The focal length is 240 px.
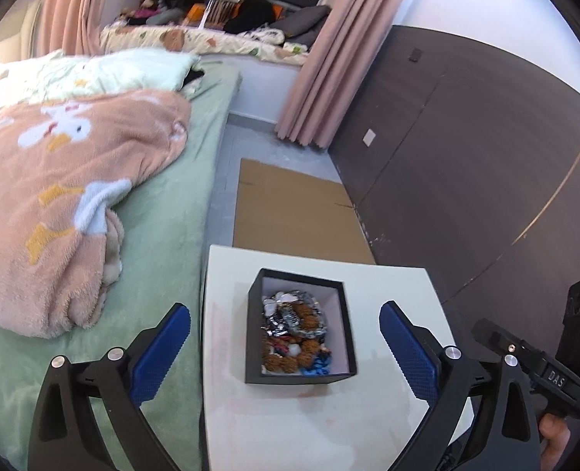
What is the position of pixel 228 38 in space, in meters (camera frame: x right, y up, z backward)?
(-0.391, 1.295, -1.113)

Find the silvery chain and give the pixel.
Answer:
[291, 319]

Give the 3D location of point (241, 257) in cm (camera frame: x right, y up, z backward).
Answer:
(-6.8, -3.1, -32.6)

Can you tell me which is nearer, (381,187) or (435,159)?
(435,159)

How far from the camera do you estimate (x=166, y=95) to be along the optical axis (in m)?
0.445

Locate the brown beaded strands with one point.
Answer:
(294, 356)

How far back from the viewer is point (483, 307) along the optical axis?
22.17 inches

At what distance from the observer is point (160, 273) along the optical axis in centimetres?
26.4

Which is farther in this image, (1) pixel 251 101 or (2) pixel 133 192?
(1) pixel 251 101

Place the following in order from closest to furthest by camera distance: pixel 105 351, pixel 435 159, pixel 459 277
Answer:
1. pixel 105 351
2. pixel 459 277
3. pixel 435 159

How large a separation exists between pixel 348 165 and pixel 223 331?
1468 mm

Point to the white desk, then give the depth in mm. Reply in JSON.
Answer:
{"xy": [322, 422], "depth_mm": 210}

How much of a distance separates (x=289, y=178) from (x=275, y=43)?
1.018 m

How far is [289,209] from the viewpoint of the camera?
117.4cm

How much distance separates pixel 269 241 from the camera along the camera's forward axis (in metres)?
0.987

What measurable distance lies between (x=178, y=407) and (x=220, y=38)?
5.752 ft

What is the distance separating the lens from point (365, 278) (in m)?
0.391

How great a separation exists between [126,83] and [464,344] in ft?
4.441

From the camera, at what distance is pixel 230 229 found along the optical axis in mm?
954

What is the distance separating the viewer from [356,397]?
24.4 cm
